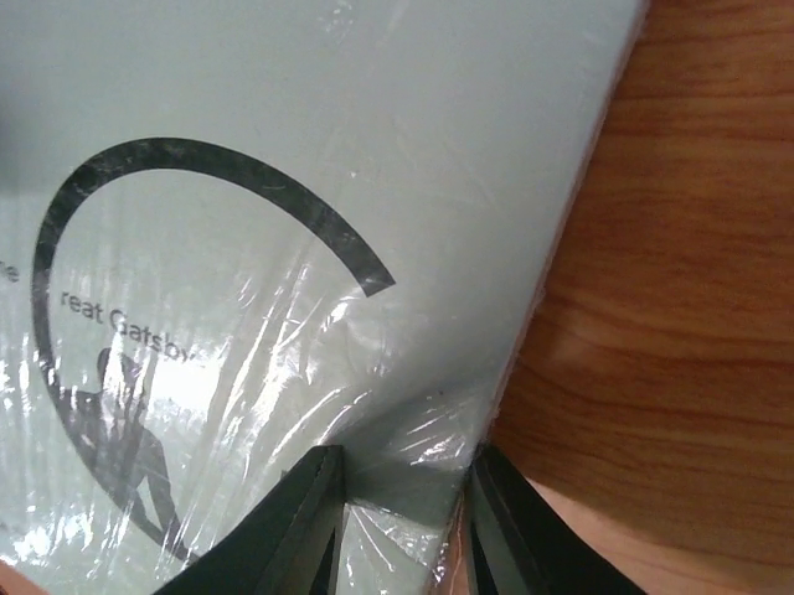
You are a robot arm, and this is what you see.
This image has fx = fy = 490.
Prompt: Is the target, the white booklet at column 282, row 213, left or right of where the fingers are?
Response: left

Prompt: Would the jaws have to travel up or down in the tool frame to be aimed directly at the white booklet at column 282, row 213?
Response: up

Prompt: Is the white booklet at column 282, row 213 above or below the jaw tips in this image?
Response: above

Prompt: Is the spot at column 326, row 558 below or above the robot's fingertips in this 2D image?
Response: below

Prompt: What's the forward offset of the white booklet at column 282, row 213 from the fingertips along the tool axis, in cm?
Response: 1.8

